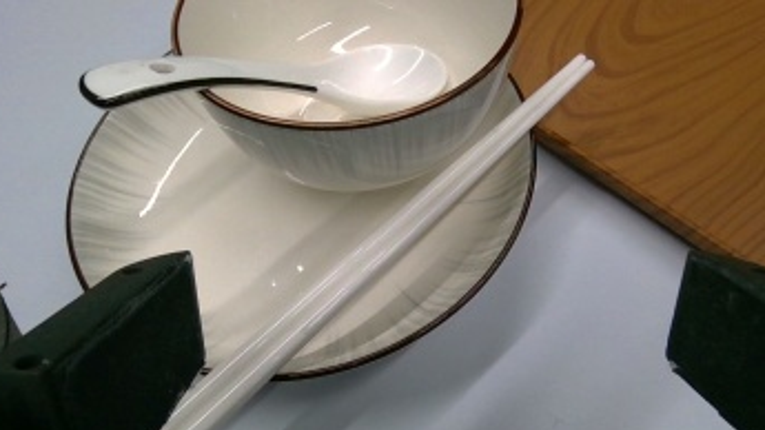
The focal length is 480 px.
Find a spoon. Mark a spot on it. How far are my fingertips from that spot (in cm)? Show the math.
Where the fingertips would meet: at (444, 274), depth ~ 11.2 cm
Spoon: at (382, 78), depth ~ 19.7 cm
Ahead = object depth - fingertip depth = 19.7 - 11.2 = 8.5 cm
Right of the fingertips ~ -1.8 cm
Down from the fingertips ~ -7.9 cm
Distance = sqrt(ahead**2 + right**2 + down**2) = sqrt(8.5**2 + (-1.8)**2 + (-7.9)**2) = 11.7 cm
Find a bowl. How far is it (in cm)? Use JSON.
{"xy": [340, 151], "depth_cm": 14.2}
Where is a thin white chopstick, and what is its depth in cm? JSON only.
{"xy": [236, 380], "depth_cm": 14.3}
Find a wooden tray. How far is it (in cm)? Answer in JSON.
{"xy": [712, 123], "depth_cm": 20.5}
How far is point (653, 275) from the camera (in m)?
0.182
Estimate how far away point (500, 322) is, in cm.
17.9
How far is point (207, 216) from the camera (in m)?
0.206
